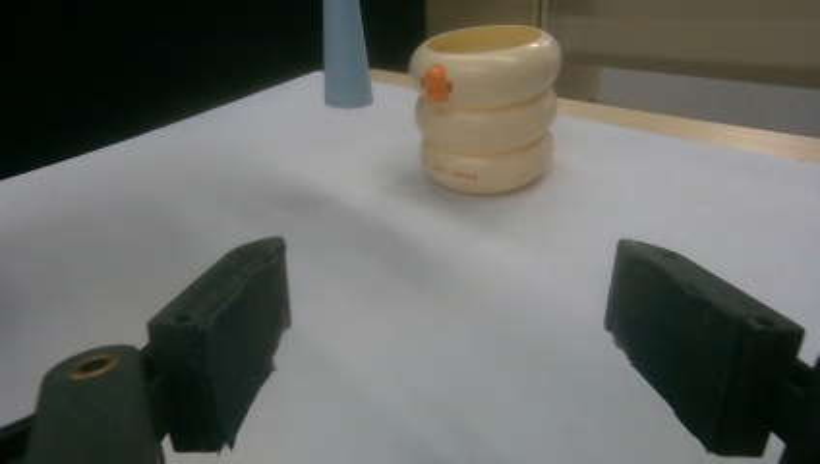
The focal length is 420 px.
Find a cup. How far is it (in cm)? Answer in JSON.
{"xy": [486, 68], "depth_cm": 25.6}
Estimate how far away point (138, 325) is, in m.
0.243
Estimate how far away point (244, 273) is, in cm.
7.8
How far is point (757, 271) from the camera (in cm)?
22.2
